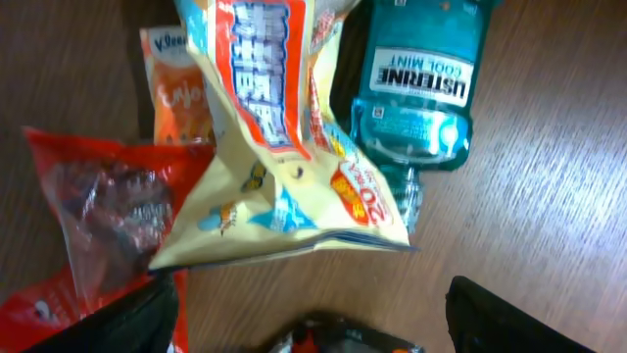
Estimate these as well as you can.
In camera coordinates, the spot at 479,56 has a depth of 18 cm.
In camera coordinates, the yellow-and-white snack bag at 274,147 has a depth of 14 cm.
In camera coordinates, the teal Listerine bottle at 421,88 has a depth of 17 cm.
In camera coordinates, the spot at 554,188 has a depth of 22 cm.
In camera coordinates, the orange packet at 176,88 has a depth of 18 cm.
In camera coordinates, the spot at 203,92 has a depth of 18 cm.
